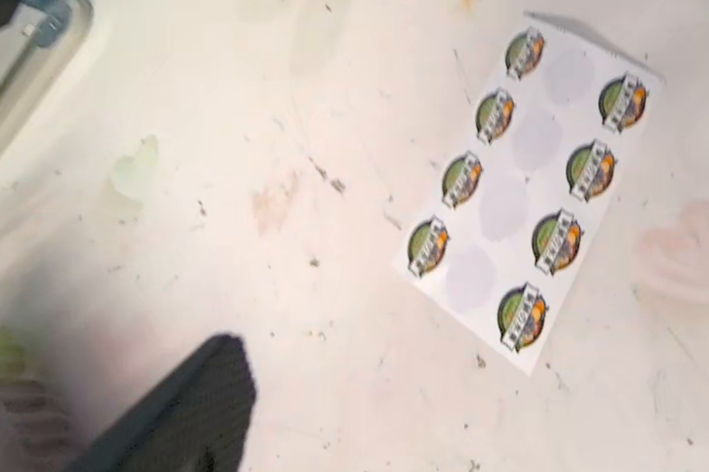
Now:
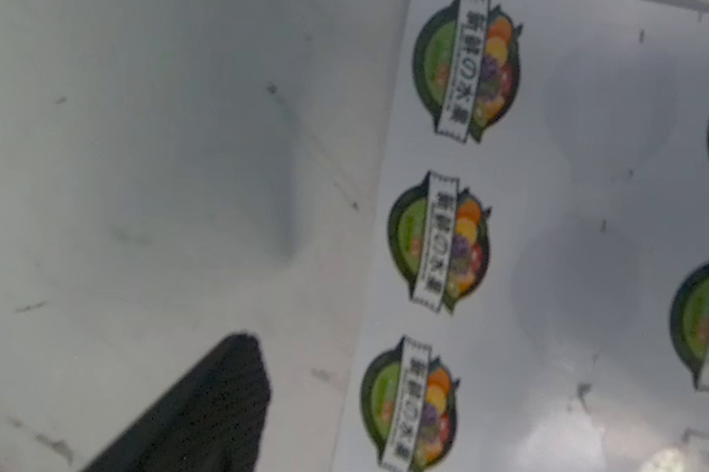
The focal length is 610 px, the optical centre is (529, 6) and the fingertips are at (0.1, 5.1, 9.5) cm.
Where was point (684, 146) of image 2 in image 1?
[590, 98]
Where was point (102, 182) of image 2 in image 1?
[382, 73]
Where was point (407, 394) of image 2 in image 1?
[462, 173]
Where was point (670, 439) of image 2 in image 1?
[553, 212]
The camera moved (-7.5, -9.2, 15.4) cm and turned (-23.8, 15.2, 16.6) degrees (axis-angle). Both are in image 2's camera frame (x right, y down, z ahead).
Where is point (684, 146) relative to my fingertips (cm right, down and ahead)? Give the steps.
Same point in image 1: (590, 98)
Lens distortion: small
Corrected for the turn = (590, 98) rotated by (23.8, -15.2, -16.6) degrees = (413, -156)
Shift in y = -156 - 146 = -302 px
Pixels from centre = -156 - 6 = -162 px
Depth = (focal length × move down - pixels from centre × move ahead) / shift = (610 × (-9.2) - (-162) × 15.4) / (-302) = (-5612 - (-2494.8)) / (-302) = -3117.2 / (-302) = 10.3 cm
Right of the camera ≈ 2.6 cm
Down from the camera ≈ 2.2 cm
Offset = (right, down, depth) - fingertips = (2.6, 2.2, 10.3) - (0.1, 5.1, 9.5) = (2.5, -2.9, 0.8) cm
Between the fingers? no
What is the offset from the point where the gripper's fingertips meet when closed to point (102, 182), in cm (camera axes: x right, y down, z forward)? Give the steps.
Same point in image 1: (382, 73)
Lens distortion: small
Corrected for the turn = (382, 73) rotated by (23.8, -15.2, -16.6) degrees = (178, -119)
Shift in y = -119 - 182 = -301 px
Pixels from centre = -119 - 6 = -125 px
Depth = (focal length × move down - pixels from centre × move ahead) / shift = (610 × (-9.2) - (-125) × 15.4) / (-301) = (-5612 - (-1925)) / (-301) = -3687 / (-301) = 12.2 cm
Right of the camera ≈ -8.6 cm
Down from the camera ≈ 3.3 cm
Offset = (right, down, depth) - fingertips = (-8.6, 3.3, 12.2) - (0.1, 5.1, 9.5) = (-8.7, -1.8, 2.7) cm
Between the fingers? no
